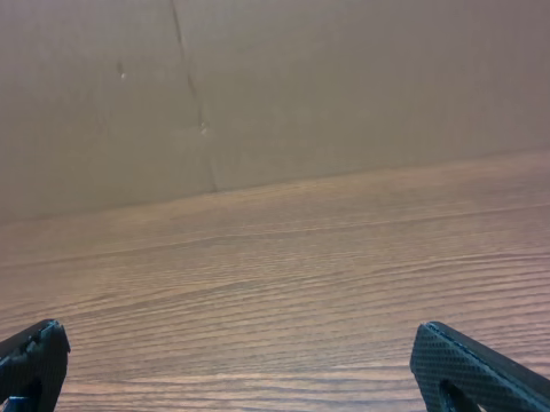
Compute the depth of the spot at pixel (227, 45) in camera coordinates. No need to be exact.
The distance between the camera and the spot at pixel (227, 45) comes out to 53 cm.
Range to the spot at pixel (238, 285)? No need to be exact.
Along the camera's viewing axis, the spot at pixel (238, 285) is 41 cm out.
For this image, is the spot at pixel (109, 389) less than 50 cm away from the camera?
yes
Measure the spot at pixel (238, 285) to the spot at pixel (344, 199), straight line. No need to be exact.
Between the spot at pixel (238, 285) and the spot at pixel (344, 199), the distance is 22 cm.
Looking at this photo, what's the depth of the spot at pixel (344, 199)? No need to be exact.
The spot at pixel (344, 199) lies at roughly 55 cm from the camera.
